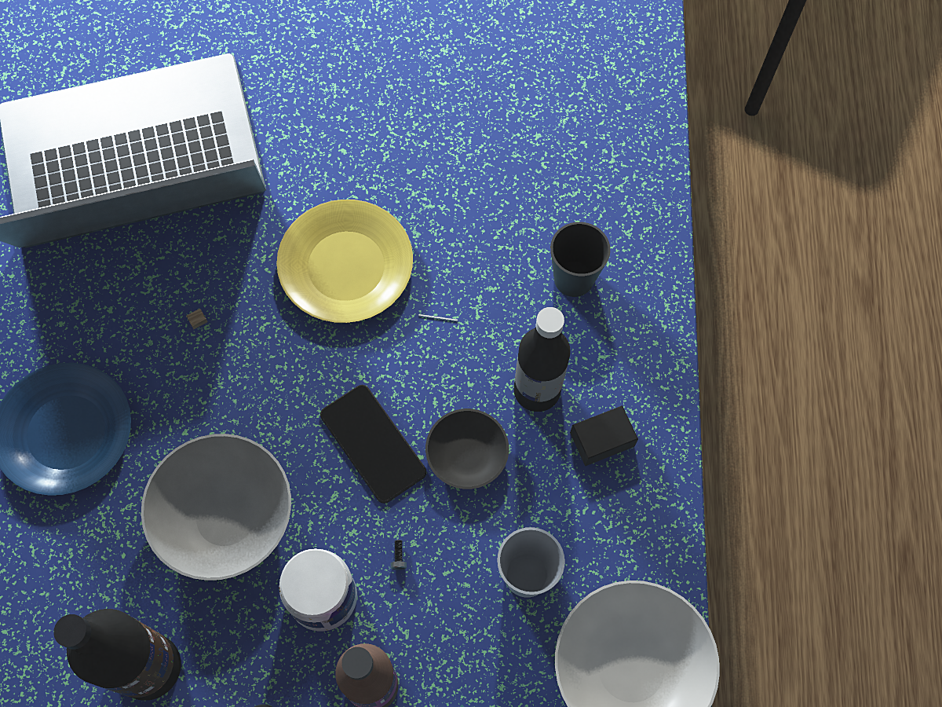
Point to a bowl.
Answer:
[216, 507]

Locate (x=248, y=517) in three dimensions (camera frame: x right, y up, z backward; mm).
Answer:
(-270, -199, -1450)

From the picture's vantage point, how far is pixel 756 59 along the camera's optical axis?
7.949ft

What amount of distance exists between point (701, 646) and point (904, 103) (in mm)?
1449

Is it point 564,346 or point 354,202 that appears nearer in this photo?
point 564,346

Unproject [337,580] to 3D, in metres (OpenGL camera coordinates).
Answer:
(-0.149, -0.253, -1.332)

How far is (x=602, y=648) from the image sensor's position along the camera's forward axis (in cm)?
139.9

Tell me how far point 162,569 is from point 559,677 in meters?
0.489

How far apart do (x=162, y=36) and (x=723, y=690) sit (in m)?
1.355

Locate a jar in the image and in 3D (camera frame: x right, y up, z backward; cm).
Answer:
[318,590], at (-17.0, -26.3, -132.7)

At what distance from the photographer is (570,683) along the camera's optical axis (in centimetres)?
136.1

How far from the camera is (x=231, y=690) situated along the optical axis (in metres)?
1.381

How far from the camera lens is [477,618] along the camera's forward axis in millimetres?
1414

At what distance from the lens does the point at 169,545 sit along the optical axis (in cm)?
140.9

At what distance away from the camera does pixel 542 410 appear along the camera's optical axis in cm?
150.3

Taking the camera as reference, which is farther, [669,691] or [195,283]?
[195,283]

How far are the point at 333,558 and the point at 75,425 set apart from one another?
396 mm

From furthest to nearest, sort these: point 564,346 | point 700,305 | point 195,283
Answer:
point 700,305 → point 195,283 → point 564,346

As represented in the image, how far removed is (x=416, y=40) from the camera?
1703 millimetres
